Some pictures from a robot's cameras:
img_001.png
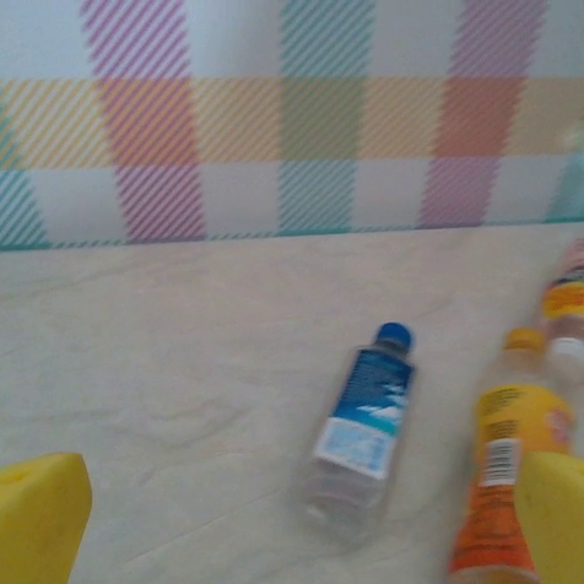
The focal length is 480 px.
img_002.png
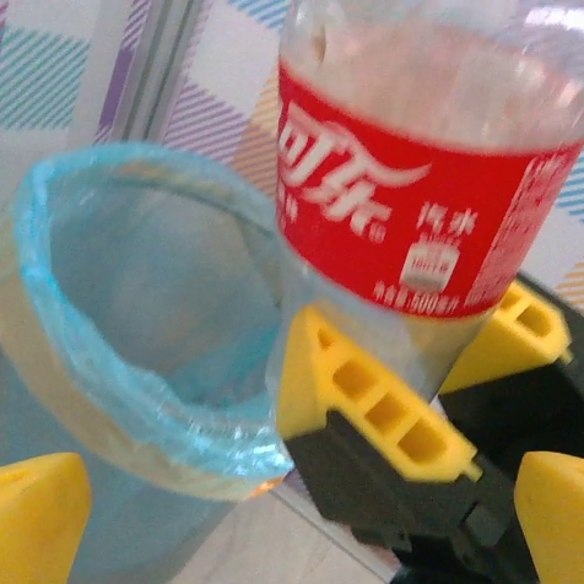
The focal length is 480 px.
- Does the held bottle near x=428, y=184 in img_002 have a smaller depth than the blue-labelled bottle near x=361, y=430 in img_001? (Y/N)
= Y.
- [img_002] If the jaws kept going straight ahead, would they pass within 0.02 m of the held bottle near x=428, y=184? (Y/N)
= N.
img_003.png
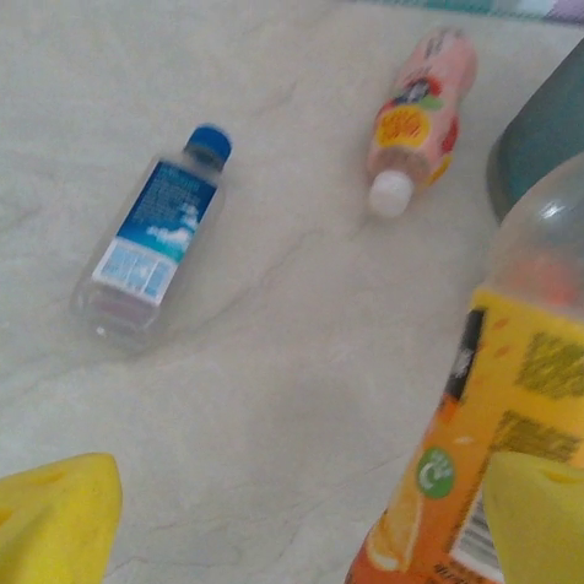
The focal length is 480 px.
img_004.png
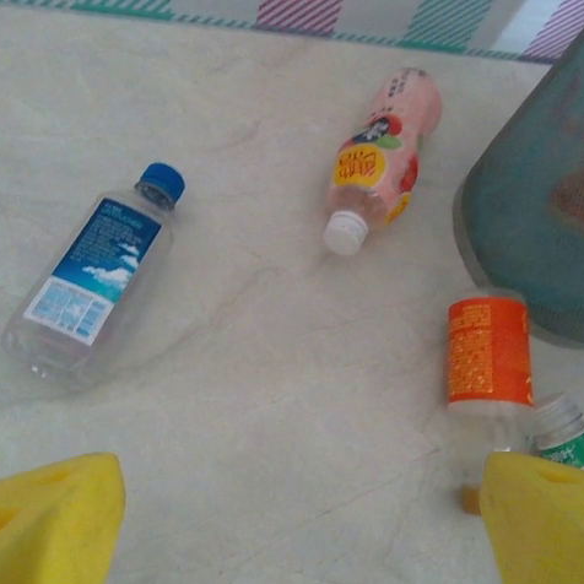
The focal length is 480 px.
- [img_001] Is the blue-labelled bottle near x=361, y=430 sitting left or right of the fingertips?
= right
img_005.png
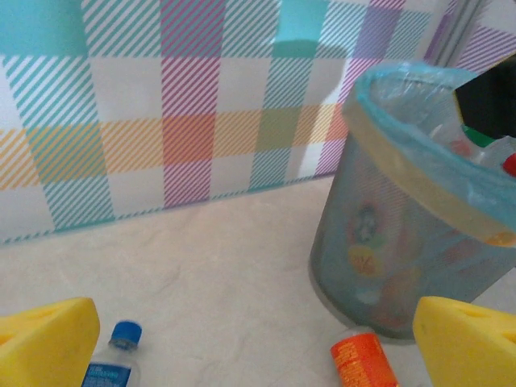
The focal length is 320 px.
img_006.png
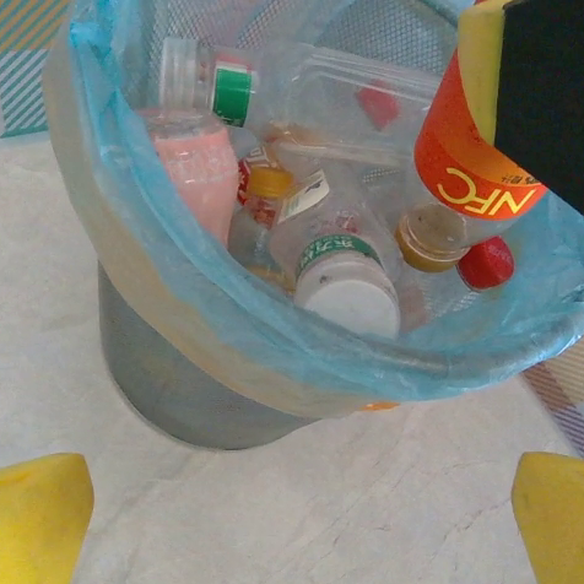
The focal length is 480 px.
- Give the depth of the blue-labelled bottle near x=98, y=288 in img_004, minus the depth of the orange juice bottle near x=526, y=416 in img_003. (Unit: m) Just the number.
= 0.148
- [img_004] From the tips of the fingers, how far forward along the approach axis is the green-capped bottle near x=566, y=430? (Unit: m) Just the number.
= 0.195
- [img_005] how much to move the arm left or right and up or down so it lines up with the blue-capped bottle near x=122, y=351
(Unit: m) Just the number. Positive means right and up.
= (-0.145, -0.233)
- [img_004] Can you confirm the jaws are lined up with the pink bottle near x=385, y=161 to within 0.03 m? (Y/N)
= N.
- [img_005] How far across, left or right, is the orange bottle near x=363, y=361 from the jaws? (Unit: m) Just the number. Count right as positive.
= 0.118
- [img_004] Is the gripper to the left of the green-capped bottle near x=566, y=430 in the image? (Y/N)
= Y.
